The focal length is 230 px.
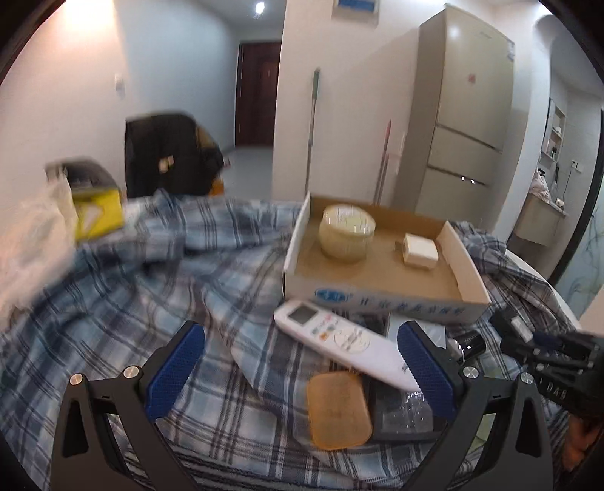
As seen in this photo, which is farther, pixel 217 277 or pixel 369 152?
pixel 369 152

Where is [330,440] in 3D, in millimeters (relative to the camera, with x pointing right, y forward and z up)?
(19, 117, -123)

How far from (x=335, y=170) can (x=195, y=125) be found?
1.015m

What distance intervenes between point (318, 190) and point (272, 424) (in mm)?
1694

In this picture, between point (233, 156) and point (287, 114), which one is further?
point (233, 156)

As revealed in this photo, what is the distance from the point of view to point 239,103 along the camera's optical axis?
11.400 feet

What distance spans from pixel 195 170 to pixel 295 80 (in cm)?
90.2

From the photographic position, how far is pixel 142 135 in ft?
3.208

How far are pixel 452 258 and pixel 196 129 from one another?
4.667ft

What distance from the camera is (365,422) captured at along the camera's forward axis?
12.7 centimetres

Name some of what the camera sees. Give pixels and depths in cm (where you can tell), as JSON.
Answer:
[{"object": "white remote", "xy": [340, 340], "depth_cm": 17.6}, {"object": "yellow box", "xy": [98, 212]}, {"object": "tray", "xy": [378, 302], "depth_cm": 21.3}, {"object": "dark clear-lid case", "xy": [400, 408]}, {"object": "orange case", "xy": [338, 410], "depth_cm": 13.4}]

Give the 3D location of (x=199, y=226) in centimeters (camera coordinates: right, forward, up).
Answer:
(-14.2, 29.8, 4.0)

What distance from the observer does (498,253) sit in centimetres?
29.6

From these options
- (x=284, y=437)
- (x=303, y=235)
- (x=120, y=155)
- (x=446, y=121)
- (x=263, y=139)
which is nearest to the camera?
(x=284, y=437)

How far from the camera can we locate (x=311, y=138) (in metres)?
1.472

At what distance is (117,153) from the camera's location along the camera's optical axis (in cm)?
128.2

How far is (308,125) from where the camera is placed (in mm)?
1442

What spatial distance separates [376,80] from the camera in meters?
1.192
